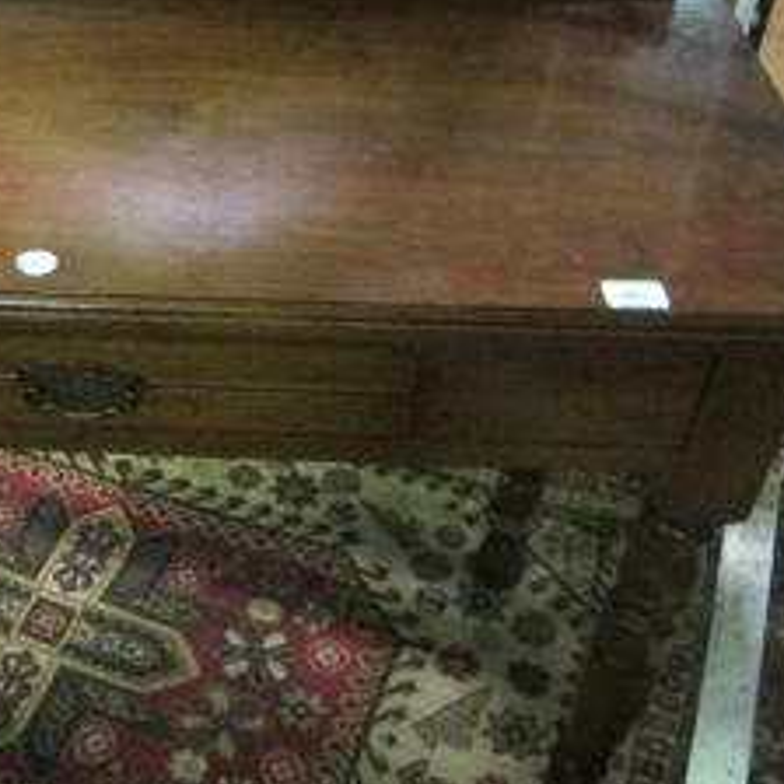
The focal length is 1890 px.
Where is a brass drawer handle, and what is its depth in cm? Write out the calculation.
Pixel: (82, 390)
Endpoints: (19, 383), (145, 393)
Span in pixels = √((145 - 19)² + (393 - 383)²) = 126 px
True span ≈ 9.4 cm
Distance from the camera = focal length × true span / span in pixels = 1890 × 9.4 / 126 = 141.0 cm
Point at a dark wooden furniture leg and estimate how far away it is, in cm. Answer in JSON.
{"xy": [659, 593], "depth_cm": 152.3}
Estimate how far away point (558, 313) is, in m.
1.30
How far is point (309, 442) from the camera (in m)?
1.43
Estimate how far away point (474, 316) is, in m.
1.31
